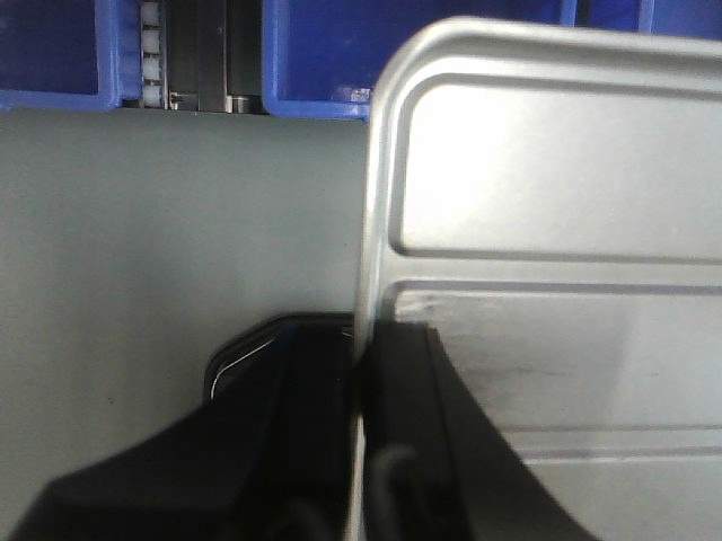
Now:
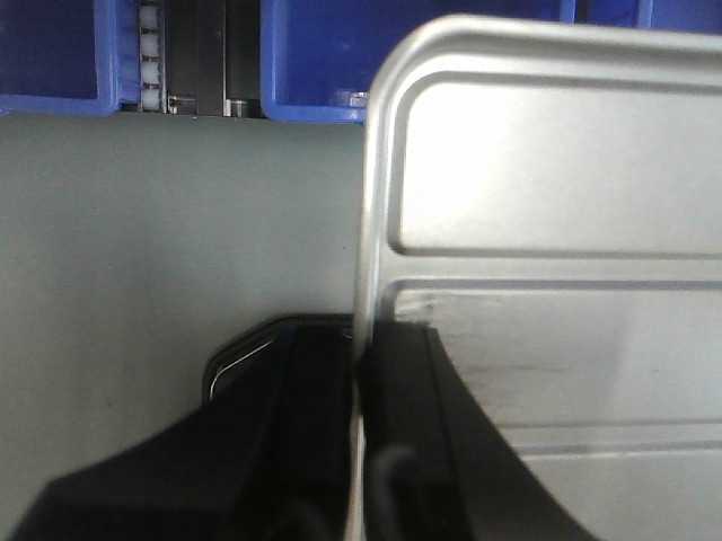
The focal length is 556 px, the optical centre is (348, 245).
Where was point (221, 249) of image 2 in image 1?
[222, 247]
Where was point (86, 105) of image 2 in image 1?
[87, 101]
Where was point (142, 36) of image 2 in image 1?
[143, 32]
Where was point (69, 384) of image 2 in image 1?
[69, 383]
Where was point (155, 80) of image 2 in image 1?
[156, 76]
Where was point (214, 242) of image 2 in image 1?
[215, 240]
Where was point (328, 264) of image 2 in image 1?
[330, 262]
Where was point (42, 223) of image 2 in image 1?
[42, 221]
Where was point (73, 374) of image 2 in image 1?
[74, 373]
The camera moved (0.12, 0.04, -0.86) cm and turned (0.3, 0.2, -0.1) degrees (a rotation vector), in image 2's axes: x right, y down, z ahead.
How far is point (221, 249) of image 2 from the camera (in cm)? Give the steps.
Same point in image 1: (222, 247)
Lens distortion: small
Without the rotation = (222, 247) rotated by (-0.3, -0.2, 0.1) degrees = (220, 250)
Shift in x = 220 - 221 = -1 px, too small to triangulate
Depth: about 93.1 cm
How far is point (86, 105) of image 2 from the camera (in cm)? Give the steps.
Same point in image 1: (87, 101)
Lens distortion: small
Without the rotation = (87, 101) rotated by (-0.3, -0.2, 0.1) degrees = (85, 103)
Shift in y = 103 - 105 = -2 px, too small to triangulate
Depth: about 65.7 cm
